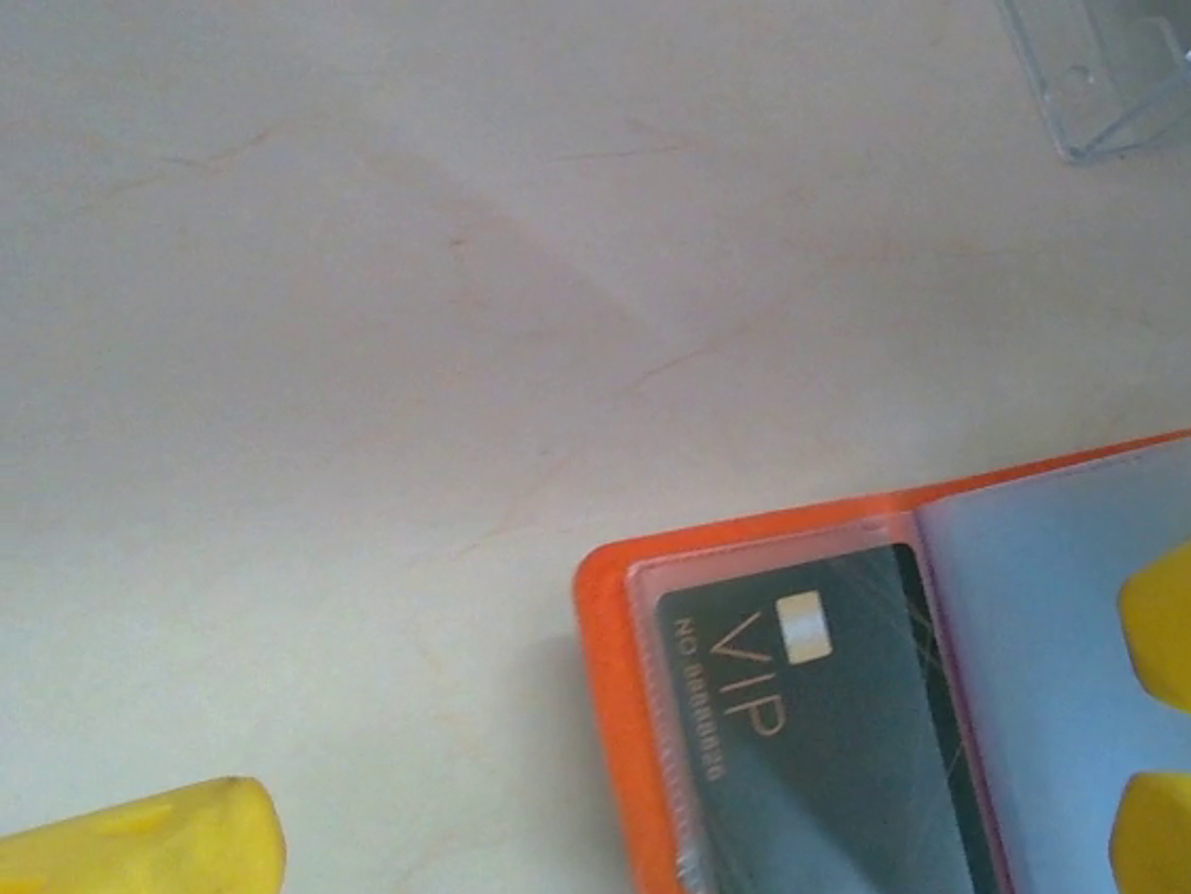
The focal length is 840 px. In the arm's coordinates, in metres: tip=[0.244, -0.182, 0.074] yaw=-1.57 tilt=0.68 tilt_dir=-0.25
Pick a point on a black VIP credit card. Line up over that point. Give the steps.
Black VIP credit card: at (850, 788)
Spot straight below the gripper: (652, 786)
Offset right in the picture ≈ 0.031 m
Offset up in the picture ≈ -0.001 m
Picture right, in the arm's axes = (cos(yaw), sin(yaw)) = (cos(-1.57), sin(-1.57)) = (0.001, -1.000)
Picture up, in the arm's axes = (-sin(yaw), cos(yaw)) = (1.000, 0.001)
Move = offset right * picture right + offset up * picture up = 0.031 * (0.001, -1.000) + (-0.001) * (1.000, 0.001) = (-0.001, -0.031) m
New position = tip + move = (0.244, -0.182) + (-0.001, -0.031) = (0.243, -0.213) m
Length of the move = sqrt((-0.001)^2 + (-0.031)^2) = 0.031 m
Lined up already (within 0.02 m)? 0.031 >= 0.02, so no
